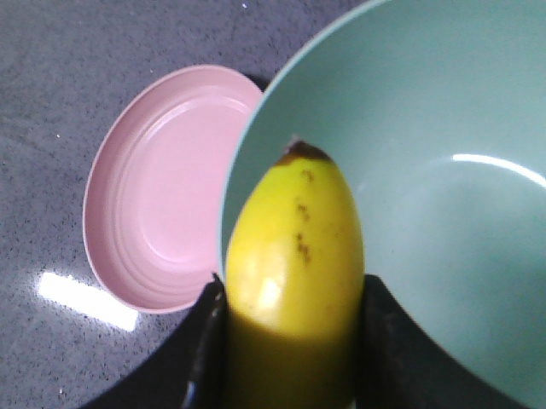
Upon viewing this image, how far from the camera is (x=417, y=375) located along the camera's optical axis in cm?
7.0

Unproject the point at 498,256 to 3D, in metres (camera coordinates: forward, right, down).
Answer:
(0.221, 0.117, 0.032)

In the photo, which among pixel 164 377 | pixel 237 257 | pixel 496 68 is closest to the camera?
pixel 164 377

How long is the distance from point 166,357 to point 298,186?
4.5 cm

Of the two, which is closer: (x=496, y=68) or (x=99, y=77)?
(x=496, y=68)

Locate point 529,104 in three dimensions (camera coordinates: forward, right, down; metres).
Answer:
(0.210, 0.126, -0.046)

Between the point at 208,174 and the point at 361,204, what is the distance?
14.4 cm

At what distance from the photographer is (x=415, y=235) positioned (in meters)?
0.25

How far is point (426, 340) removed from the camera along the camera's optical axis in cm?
7.7

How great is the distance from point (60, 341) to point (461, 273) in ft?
1.13

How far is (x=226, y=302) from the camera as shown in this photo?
0.10 metres

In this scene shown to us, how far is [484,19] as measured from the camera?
0.620 ft

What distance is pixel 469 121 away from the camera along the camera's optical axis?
0.23 meters

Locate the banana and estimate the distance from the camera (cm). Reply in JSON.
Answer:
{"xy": [294, 256], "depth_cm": 9.0}

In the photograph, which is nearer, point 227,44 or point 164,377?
point 164,377

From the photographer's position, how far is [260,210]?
0.322 ft

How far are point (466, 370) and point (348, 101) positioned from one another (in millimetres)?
185

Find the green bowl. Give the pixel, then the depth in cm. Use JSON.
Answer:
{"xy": [426, 170], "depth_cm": 24.5}

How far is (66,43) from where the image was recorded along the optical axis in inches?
21.58

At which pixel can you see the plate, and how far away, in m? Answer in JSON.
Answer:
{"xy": [163, 188], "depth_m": 0.372}
